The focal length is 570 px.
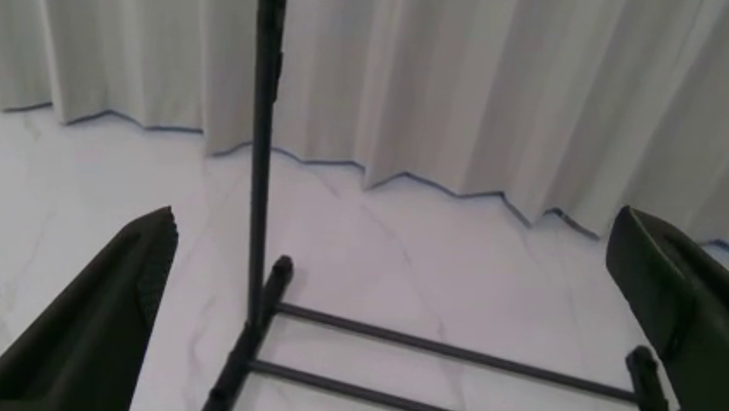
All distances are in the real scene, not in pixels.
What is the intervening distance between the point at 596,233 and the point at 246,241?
852mm

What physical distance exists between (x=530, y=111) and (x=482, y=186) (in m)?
0.219

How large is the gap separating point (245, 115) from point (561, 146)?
76.3cm

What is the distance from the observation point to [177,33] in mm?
1359

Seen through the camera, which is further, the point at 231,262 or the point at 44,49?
the point at 44,49

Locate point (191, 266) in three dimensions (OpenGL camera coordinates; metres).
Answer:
(-0.343, -0.122, -1.100)

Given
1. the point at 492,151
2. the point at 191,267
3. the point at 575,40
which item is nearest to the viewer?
the point at 191,267

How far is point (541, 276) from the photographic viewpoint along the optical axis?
1.268 m

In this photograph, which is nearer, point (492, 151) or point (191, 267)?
point (191, 267)

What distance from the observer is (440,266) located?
1.236 m

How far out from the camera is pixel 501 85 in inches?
51.10

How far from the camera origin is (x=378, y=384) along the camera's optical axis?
37.24 inches

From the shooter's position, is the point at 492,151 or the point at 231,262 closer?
the point at 231,262

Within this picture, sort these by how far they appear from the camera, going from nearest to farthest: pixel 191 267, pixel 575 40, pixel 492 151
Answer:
1. pixel 191 267
2. pixel 575 40
3. pixel 492 151

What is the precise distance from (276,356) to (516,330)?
1.588 ft

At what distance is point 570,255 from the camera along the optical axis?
4.426 feet

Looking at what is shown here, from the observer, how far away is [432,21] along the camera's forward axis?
1.258m

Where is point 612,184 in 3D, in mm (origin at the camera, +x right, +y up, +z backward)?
(592, 47, -1352)

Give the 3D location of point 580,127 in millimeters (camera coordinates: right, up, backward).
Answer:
(493, 175, -1295)

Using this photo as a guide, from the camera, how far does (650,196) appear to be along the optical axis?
1.410m

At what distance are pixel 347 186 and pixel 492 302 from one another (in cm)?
47.9

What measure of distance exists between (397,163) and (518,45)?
395 millimetres

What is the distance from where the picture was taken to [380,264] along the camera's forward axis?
1207 mm
